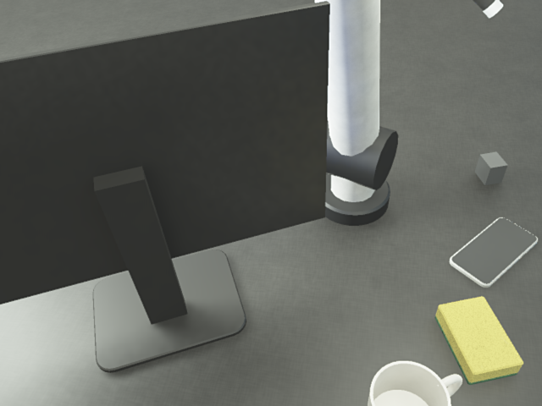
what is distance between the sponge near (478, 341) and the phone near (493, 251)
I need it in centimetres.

19.4

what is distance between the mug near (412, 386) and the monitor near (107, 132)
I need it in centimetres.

48.3

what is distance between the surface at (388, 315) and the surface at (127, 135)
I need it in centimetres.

45.2

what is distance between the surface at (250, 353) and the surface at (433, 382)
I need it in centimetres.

25.0

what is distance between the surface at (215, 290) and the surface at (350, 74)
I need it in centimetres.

38.2

